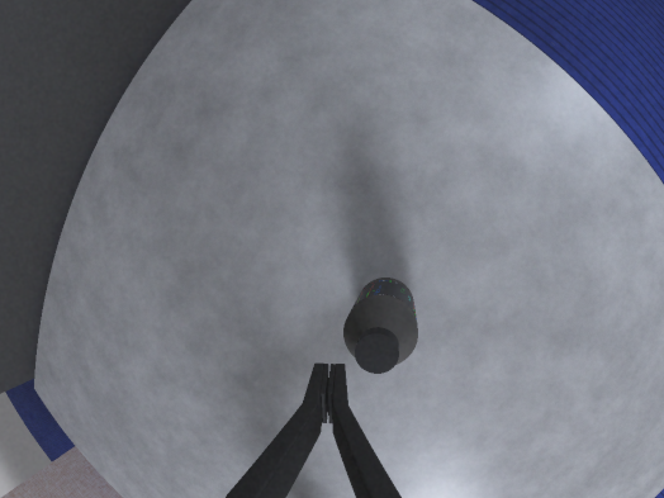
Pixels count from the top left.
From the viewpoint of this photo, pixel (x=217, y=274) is 14.4 inches away.
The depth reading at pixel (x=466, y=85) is 11.3 inches.
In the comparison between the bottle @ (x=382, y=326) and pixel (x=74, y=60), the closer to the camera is the bottle @ (x=382, y=326).
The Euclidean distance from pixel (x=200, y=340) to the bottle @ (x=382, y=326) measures 10.6 inches.
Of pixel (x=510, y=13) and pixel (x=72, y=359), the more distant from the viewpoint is pixel (x=510, y=13).
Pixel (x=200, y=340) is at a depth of 15.0 inches.
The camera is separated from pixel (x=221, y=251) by 14.3 inches.
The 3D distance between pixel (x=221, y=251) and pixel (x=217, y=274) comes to 1.1 inches.
